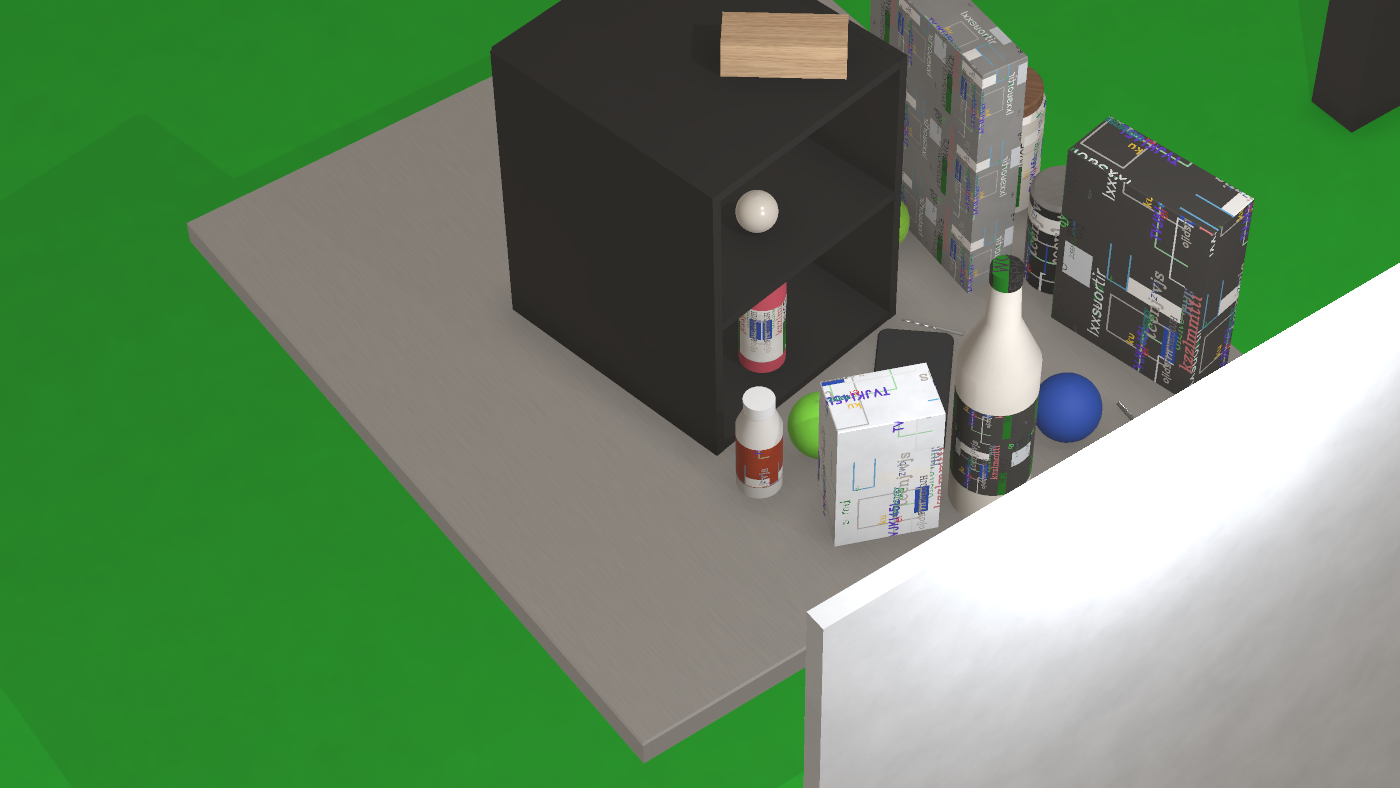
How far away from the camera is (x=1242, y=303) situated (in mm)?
3991

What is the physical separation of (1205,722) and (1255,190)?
1.55 meters

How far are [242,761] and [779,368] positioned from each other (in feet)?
3.06

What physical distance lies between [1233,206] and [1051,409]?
0.25 metres

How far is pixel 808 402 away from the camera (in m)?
2.88

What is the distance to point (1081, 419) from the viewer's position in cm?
287.2

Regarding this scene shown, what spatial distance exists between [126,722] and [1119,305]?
1324 mm

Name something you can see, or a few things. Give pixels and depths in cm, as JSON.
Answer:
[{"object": "ball", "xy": [756, 211], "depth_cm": 283.6}, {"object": "bottle", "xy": [995, 397], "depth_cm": 272.3}]

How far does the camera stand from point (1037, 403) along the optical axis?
108.93 inches

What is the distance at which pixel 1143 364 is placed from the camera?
296.3cm

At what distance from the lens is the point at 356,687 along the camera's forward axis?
3597 millimetres

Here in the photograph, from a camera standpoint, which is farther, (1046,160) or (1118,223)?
(1046,160)

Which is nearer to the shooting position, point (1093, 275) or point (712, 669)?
point (712, 669)

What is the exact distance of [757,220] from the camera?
2838 millimetres

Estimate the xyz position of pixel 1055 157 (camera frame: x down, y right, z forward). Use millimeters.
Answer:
(-322, 484, 4181)

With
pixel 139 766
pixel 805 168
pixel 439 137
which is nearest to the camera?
pixel 805 168

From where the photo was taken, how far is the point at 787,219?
9.437 feet

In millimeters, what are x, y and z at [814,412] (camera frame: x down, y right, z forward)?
(17, 107, 2870)
